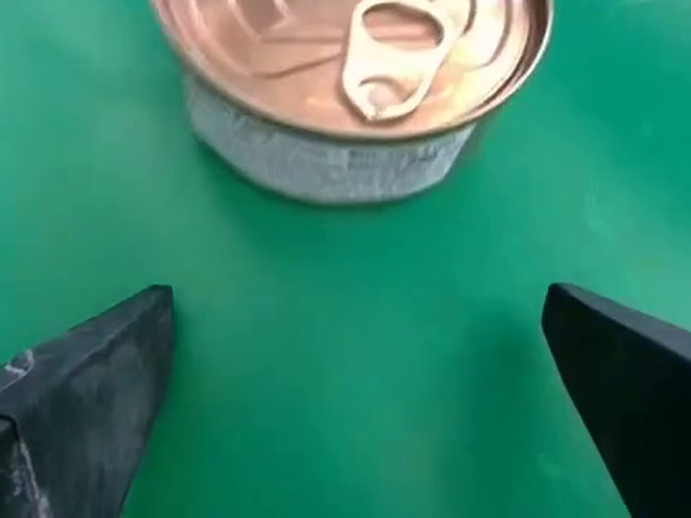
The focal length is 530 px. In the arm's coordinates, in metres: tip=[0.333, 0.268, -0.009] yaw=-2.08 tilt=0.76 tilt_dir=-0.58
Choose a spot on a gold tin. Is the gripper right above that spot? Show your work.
Gold tin: at (357, 39)
Where the gripper would land: (374, 319)
Gap right in the image ≈ -0.007 m
Gap up in the image ≈ 0.043 m
Image right, in the arm's axes = (cos(yaw), sin(yaw)) = (cos(-2.08), sin(-2.08)) = (-0.487, -0.873)
Image up, in the arm's axes = (-sin(yaw), cos(yaw)) = (0.873, -0.487)
Move = gap right × image right + gap up × image up = -0.007 × (-0.487, -0.873) + 0.043 × (0.873, -0.487) = (0.041, -0.015) m
Target = tip + move = (0.333, 0.268) + (0.041, -0.015) = (0.374, 0.253) m
Length of the move = √(0.041² + (-0.015)²) = 0.044 m
Lined up (within 0.02 m)? 0.044 ≥ 0.02, so no
